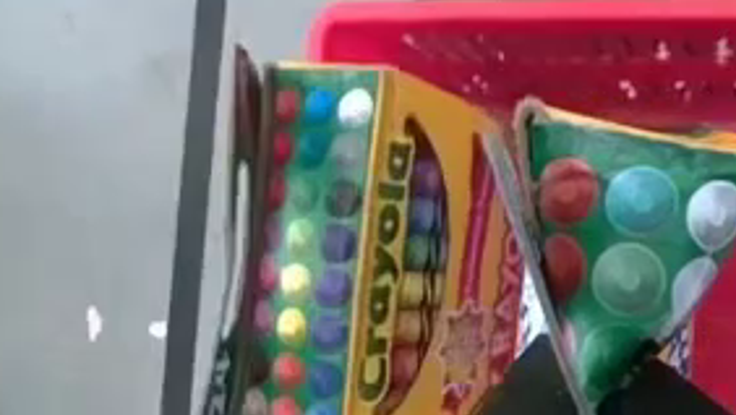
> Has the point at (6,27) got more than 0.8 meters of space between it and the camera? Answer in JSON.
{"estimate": true}
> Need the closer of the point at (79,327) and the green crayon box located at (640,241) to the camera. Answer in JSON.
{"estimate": "green crayon box located at (640,241)"}
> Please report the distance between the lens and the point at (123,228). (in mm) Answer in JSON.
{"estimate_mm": 1761}
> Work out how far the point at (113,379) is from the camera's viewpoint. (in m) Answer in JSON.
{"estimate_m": 1.740}
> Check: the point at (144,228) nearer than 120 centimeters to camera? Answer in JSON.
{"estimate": false}
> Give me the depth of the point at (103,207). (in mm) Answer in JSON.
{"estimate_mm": 1799}
